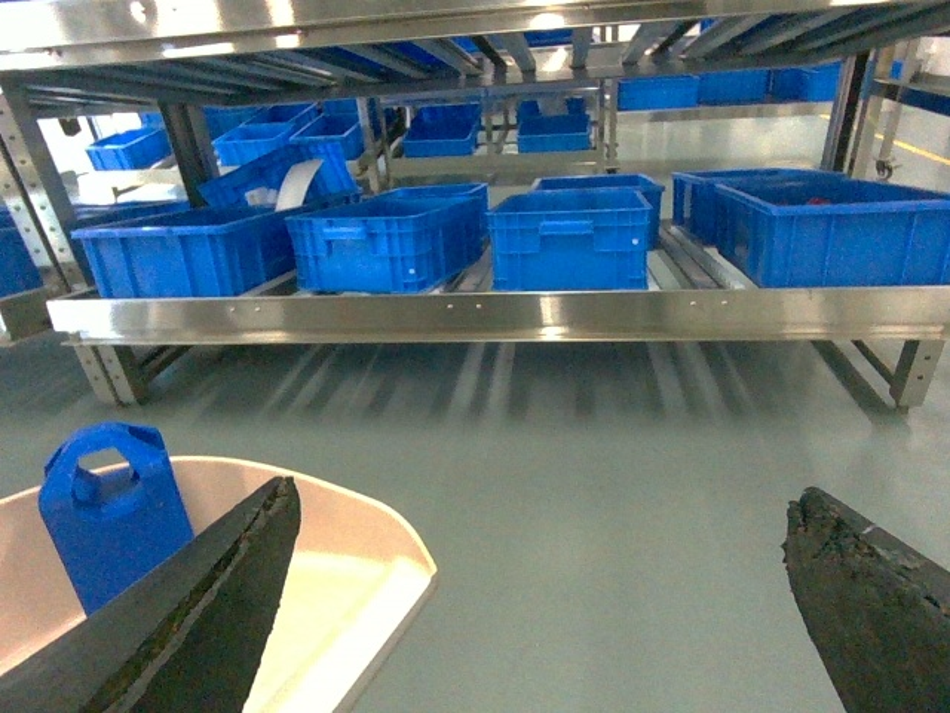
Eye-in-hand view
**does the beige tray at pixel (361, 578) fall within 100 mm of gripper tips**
Nope.

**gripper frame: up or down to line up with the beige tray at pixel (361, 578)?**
Down.

